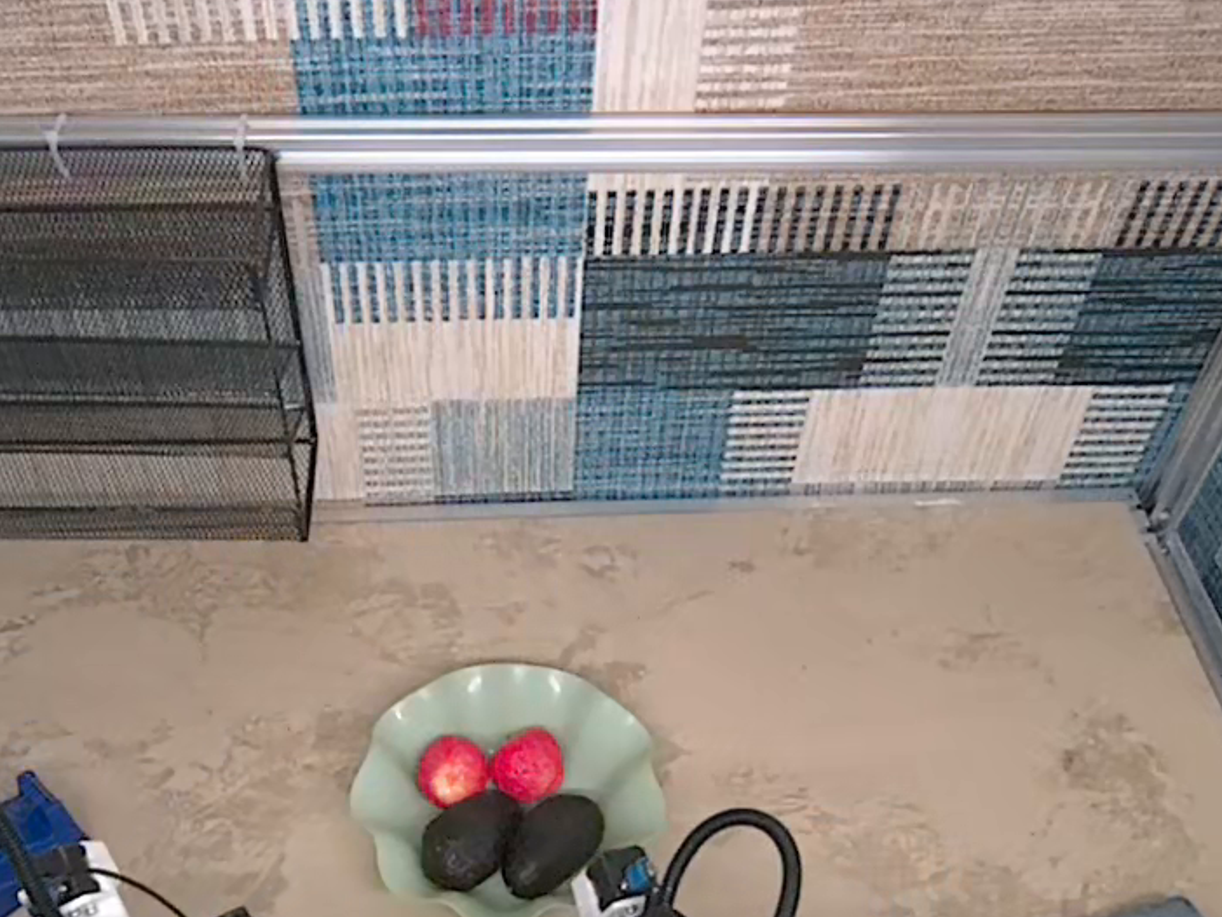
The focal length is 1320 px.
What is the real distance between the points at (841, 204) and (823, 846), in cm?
50.3
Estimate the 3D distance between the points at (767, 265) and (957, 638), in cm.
35.5
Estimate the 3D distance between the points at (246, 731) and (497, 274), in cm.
42.7
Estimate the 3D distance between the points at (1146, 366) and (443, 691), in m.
0.690
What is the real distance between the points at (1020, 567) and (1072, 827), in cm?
26.8
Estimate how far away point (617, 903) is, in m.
0.770
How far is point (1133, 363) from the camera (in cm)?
116.5
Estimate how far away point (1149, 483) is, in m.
1.255
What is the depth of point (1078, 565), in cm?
118.9
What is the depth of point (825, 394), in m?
1.189
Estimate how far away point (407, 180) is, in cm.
102.0
